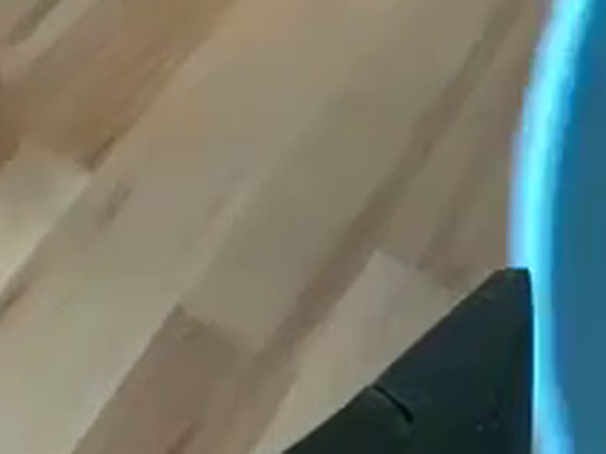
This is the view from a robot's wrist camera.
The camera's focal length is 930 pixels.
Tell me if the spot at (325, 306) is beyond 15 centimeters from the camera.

Yes

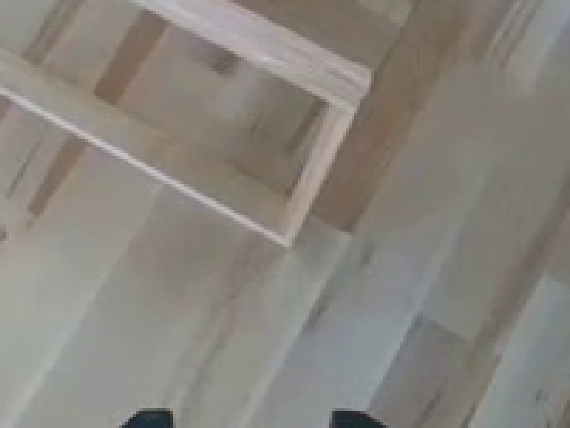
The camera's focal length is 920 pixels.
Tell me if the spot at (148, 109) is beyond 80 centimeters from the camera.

No

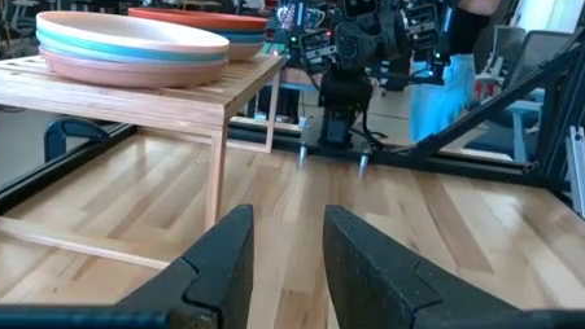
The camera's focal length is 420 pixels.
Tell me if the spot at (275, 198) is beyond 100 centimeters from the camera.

No

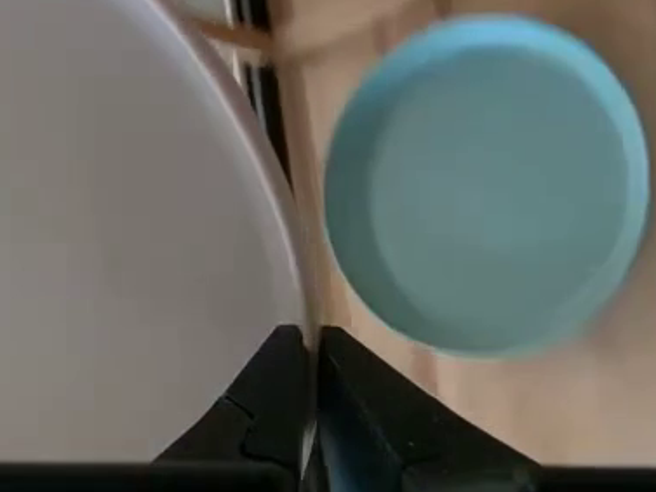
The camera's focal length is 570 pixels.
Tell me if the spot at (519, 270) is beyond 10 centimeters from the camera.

Yes

